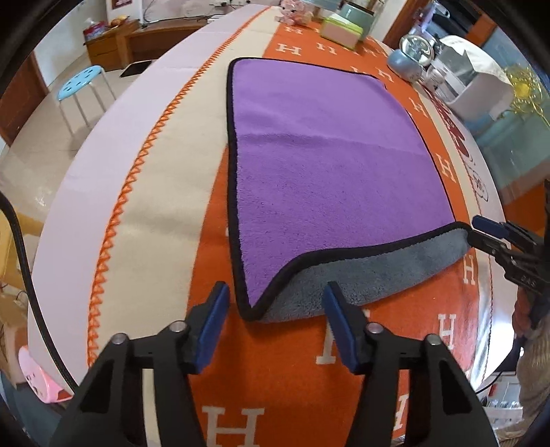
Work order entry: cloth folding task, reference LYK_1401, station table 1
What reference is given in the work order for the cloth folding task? LYK_1401
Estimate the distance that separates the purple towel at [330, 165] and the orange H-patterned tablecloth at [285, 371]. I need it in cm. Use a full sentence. The distance separating the purple towel at [330, 165] and the orange H-patterned tablecloth at [285, 371] is roughly 18 centimetres.
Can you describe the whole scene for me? A cloth with dark edging is spread on a covered table, with one edge folded over to show a grey underside. Black and blue robot grippers reach in from the bottom and the right. Various household items stand at the far end of the table, and a stool and wooden furniture are visible in the room behind.
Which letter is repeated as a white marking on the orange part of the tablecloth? H
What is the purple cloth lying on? The purple cloth is lying on the tablecloth that covers the table.
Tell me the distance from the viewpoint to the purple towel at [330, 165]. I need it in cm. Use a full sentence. Along the camera's viewing axis, the purple towel at [330, 165] is 19 centimetres out.
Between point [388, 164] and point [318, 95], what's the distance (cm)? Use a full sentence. Between point [388, 164] and point [318, 95], the distance is 12 centimetres.
